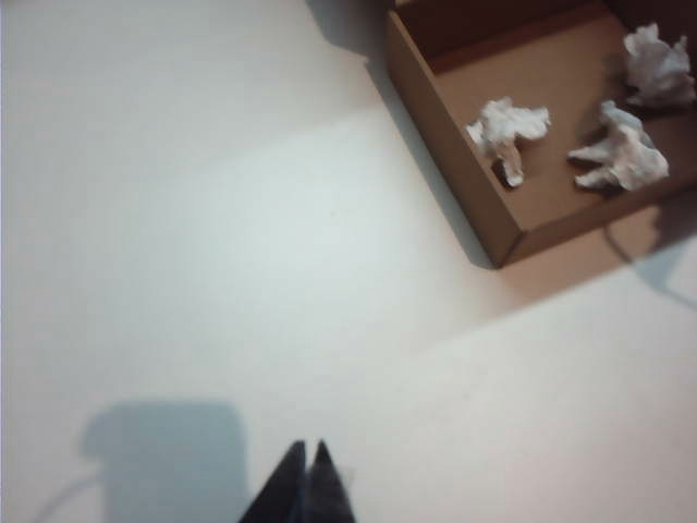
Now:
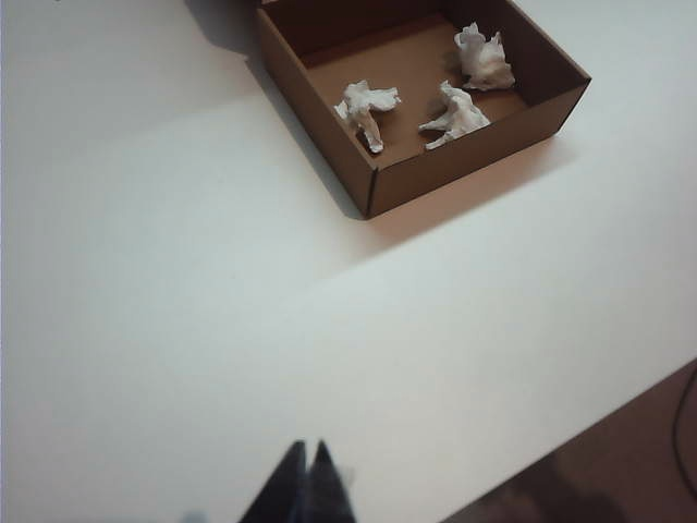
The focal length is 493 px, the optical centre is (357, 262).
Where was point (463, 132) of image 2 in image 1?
[631, 173]
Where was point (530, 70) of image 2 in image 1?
out of view
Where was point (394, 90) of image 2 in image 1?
[544, 112]
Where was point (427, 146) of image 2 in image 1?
[578, 181]
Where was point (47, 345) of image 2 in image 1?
[152, 391]
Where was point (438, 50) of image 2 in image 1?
[599, 52]
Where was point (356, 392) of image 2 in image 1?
[474, 486]
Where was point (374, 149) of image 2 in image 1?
[511, 182]
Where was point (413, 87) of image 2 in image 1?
[564, 102]
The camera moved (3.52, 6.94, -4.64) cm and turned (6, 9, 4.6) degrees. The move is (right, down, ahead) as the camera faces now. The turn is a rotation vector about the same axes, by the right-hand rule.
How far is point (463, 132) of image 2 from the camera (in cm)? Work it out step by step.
Match in image 1: (631, 173)
Lens distortion: small
Without the rotation = (631, 173) rotated by (-6, -9, -4.6) degrees = (529, 213)
Parallax in y = 213 - 132 = 81 px
Pixels from centre = 213 - 262 = -49 px
Depth = (focal length · move down - pixels from centre · move ahead) / parallax = (493 · 6.94 - (-49) · (-4.64)) / 81 = (3421.42 - 227.36) / 81 = 3194.06 / 81 = 39.4 cm
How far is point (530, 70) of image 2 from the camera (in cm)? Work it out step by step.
Match in image 1: out of view, so can't triangulate
Depth by eye ≈ 43.9 cm
